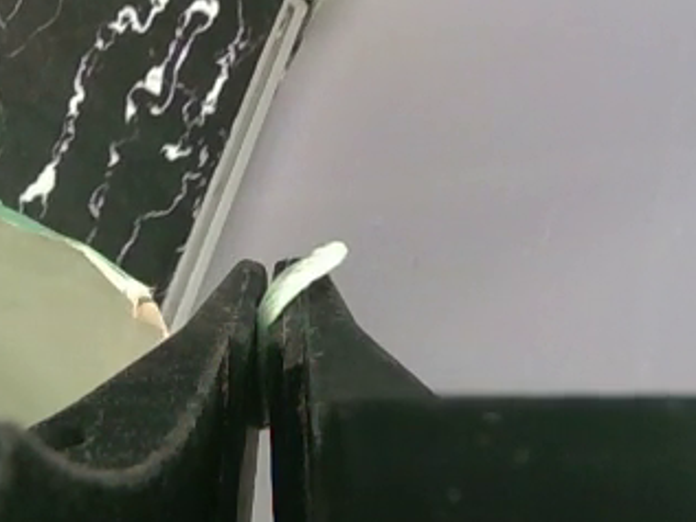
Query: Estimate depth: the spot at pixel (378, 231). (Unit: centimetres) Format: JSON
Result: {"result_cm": 54.3}
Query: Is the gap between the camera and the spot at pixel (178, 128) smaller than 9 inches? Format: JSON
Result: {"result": false}
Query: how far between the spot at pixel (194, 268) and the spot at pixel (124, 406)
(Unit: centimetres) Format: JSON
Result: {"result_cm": 50.4}
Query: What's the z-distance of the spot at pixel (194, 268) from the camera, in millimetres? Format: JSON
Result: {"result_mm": 579}
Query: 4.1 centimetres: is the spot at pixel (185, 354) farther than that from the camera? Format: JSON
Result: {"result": true}
